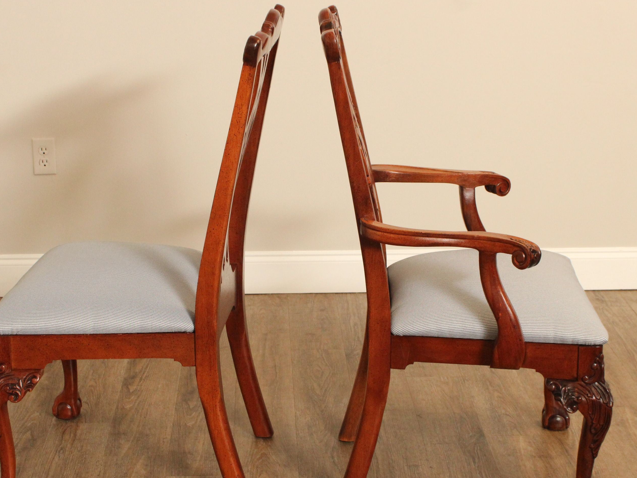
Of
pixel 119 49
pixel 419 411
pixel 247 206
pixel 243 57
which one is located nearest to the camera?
pixel 243 57

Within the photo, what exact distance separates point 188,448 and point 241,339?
0.28 m

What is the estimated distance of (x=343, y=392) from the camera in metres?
2.24

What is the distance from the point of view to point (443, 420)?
2109 mm

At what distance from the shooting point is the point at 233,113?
1.52 meters

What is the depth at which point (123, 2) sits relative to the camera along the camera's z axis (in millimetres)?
2600

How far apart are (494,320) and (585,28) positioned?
1.44 metres

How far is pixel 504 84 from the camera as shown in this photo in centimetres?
274

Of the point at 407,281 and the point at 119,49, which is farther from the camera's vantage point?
the point at 119,49

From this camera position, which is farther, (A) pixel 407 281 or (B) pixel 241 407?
(B) pixel 241 407

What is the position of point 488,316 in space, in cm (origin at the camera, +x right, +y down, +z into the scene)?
(31, 14, 162)

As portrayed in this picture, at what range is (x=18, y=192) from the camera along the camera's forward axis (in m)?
2.76

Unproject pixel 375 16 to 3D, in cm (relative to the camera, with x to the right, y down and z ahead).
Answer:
(17, -67, 265)

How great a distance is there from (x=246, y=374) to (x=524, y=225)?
1280 millimetres

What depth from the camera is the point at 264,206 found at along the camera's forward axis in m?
2.82

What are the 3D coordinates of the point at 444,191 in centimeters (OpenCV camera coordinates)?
(40, -15, 282)

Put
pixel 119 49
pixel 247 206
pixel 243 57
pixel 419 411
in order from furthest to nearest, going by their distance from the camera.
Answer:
pixel 119 49 → pixel 419 411 → pixel 247 206 → pixel 243 57

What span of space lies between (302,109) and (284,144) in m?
0.12

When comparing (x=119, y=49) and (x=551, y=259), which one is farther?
(x=119, y=49)

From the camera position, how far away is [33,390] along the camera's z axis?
222cm

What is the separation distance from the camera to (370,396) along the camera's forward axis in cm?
169

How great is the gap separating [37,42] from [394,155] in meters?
1.15

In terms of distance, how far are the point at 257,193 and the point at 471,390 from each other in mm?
967
